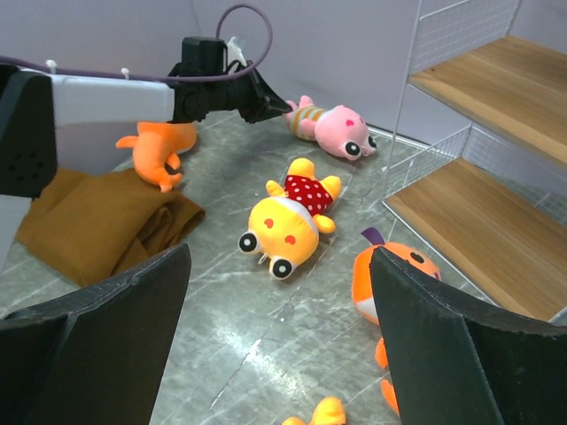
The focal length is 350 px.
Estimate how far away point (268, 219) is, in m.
0.518
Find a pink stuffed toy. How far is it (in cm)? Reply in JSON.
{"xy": [339, 130], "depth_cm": 65.5}
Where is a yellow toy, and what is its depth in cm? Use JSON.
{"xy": [286, 221], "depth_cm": 51.6}
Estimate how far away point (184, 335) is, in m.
0.506
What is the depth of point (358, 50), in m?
0.673
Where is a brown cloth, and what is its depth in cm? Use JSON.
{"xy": [93, 226], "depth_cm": 57.5}
